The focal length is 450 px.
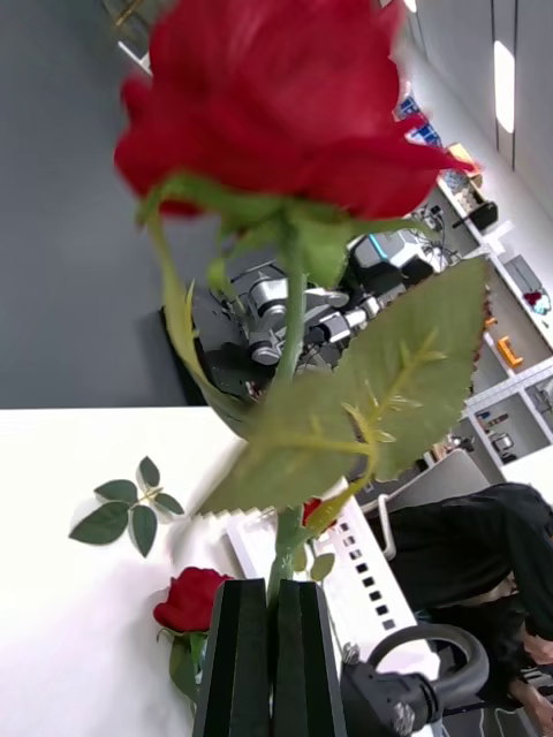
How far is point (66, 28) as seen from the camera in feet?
11.098

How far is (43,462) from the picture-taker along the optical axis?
0.468 metres

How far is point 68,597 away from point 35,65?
326.8 centimetres

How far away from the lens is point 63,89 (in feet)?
9.180

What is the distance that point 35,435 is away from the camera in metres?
0.476

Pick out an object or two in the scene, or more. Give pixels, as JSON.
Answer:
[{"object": "red flower", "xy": [272, 103]}]

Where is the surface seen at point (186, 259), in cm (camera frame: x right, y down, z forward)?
(-56.5, -70.4, 290.3)

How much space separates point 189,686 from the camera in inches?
17.27

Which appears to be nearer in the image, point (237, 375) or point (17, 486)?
point (17, 486)

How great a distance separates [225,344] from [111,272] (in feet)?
2.140

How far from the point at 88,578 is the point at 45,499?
89mm

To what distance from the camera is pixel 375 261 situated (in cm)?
192.7

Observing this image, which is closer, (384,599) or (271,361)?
(384,599)

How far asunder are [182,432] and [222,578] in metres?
0.265

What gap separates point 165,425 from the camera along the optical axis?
2.184ft

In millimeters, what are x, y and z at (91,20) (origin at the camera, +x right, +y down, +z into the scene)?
(-1616, -3100, 3959)

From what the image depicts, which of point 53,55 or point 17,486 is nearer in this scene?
point 17,486

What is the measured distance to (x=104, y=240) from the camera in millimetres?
2280
